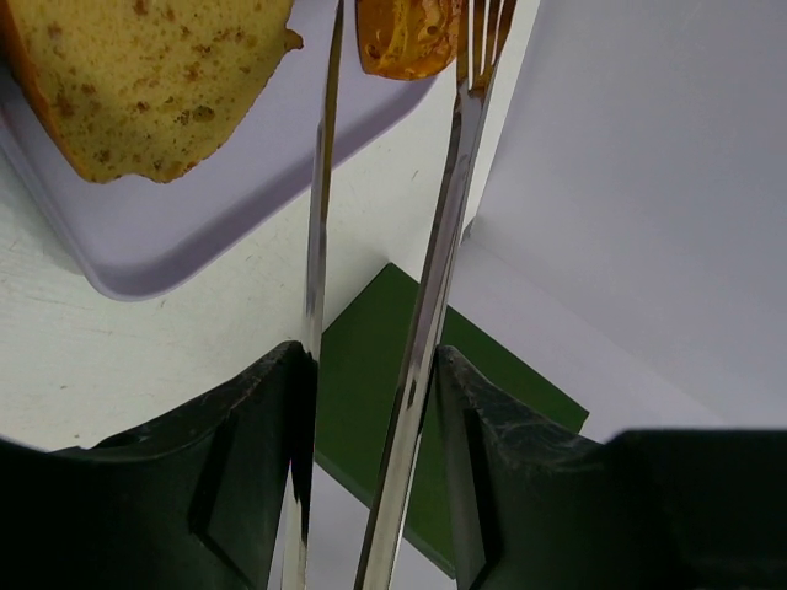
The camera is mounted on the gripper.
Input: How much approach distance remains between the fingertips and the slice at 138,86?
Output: 2.5 centimeters forward.
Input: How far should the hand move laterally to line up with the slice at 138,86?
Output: It's 5.1 centimeters to the left.
